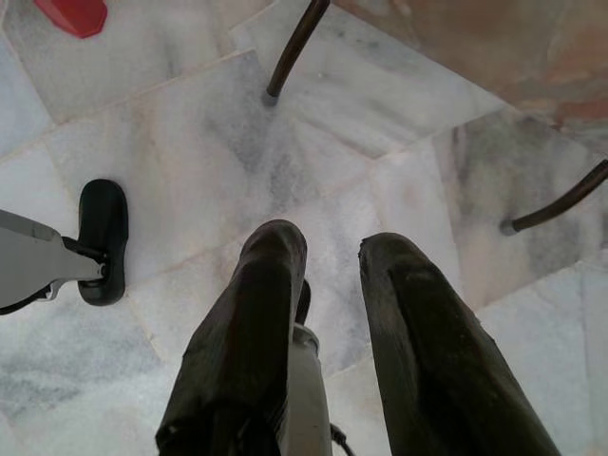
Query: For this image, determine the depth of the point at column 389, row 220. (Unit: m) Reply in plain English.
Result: It's roughly 0.67 metres from the lens.
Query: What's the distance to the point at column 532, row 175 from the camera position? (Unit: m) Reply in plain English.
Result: I'd estimate 0.69 metres.
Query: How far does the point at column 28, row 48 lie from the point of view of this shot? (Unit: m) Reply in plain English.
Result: Estimated at 0.61 metres.
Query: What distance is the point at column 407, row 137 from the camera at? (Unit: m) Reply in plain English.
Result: Around 0.67 metres.
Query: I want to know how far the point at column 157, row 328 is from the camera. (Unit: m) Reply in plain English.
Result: The camera is 0.64 metres from the point at column 157, row 328.
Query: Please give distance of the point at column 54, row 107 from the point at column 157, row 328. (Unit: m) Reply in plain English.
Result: I'd say 0.39 metres.
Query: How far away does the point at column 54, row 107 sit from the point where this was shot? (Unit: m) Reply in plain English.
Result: 0.61 metres from the camera.
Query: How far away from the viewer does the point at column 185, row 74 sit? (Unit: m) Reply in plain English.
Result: The camera is 0.63 metres from the point at column 185, row 74.
